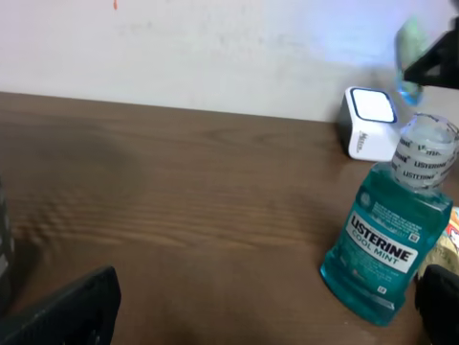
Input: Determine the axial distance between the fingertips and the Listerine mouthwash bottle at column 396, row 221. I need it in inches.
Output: 4 in.
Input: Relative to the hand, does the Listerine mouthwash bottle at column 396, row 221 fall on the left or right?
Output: Right.
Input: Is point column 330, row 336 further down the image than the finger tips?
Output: Yes.
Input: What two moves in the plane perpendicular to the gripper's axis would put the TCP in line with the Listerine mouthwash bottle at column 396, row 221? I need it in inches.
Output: Right by 4 in; down by 2 in.
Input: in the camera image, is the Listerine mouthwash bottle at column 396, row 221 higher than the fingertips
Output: Yes.
